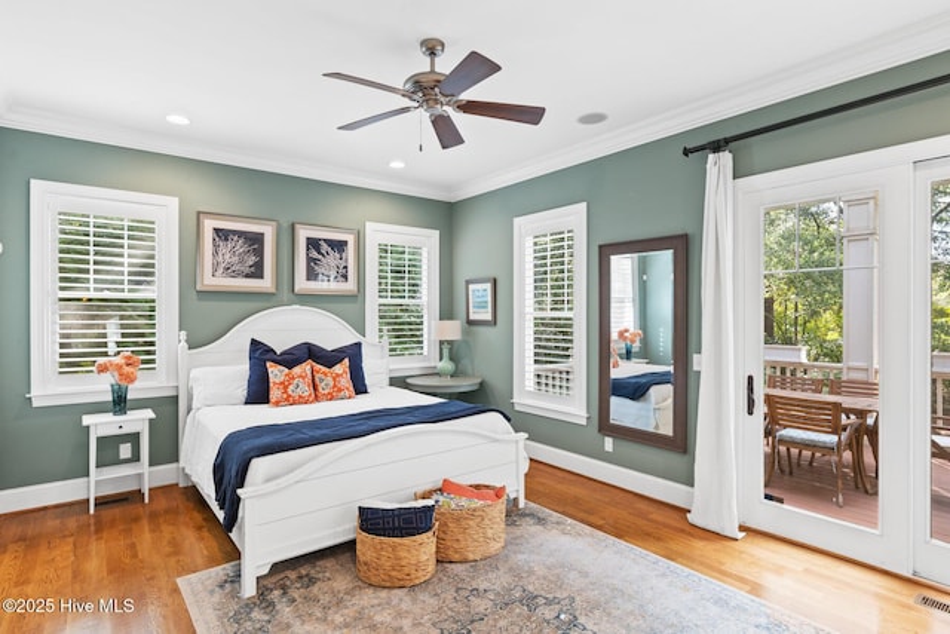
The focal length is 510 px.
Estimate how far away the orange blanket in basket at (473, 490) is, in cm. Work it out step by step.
Edges: (441, 487), (506, 495)
Actual span ~ 39.2 cm
Apparent span = sqrt((506 - 441)**2 + (495 - 487)**2) = 65 px
Depth = focal length * actual span / apparent span = 510 * 39.2 / 65 = 307.6 cm
